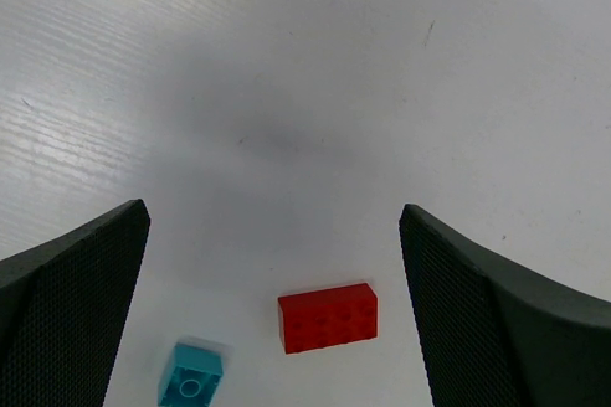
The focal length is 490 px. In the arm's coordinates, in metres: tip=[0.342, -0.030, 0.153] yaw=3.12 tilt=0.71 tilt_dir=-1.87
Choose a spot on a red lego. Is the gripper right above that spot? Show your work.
Red lego: at (338, 315)
Going straight down, the gripper lands at: (226, 132)
Offset right in the image ≈ 0.069 m
Offset up in the image ≈ -0.121 m
Image right, in the arm's axes = (cos(yaw), sin(yaw)) = (cos(3.12), sin(3.12)) = (-1.000, 0.022)
Image up, in the arm's axes = (-sin(yaw), cos(yaw)) = (-0.022, -1.000)
Move = offset right * image right + offset up * image up = 0.069 * (-1.000, 0.022) + (-0.121) * (-0.022, -1.000) = (-0.066, 0.123) m
New position = tip + move = (0.342, -0.030) + (-0.066, 0.123) = (0.276, 0.093) m
Length of the move = sqrt((-0.066)^2 + 0.123^2) = 0.140 m
Lined up (within 0.02 m)? 0.140 >= 0.02, so no
